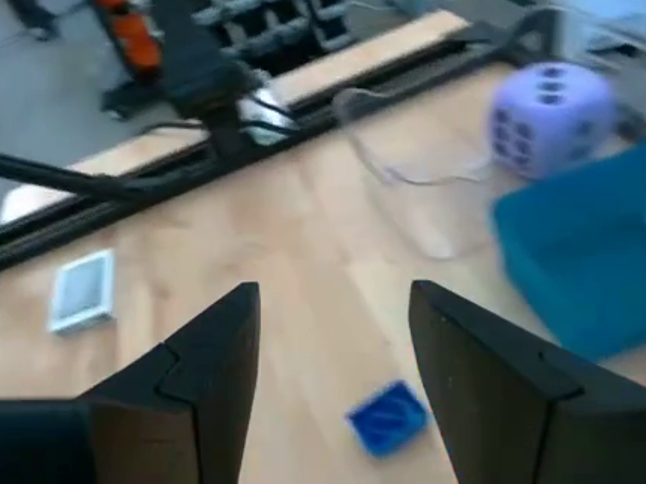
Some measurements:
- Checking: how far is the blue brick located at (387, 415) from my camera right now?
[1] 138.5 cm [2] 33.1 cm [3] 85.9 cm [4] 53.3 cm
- [2] 33.1 cm
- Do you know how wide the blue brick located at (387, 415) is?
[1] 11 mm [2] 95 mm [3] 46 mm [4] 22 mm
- [3] 46 mm
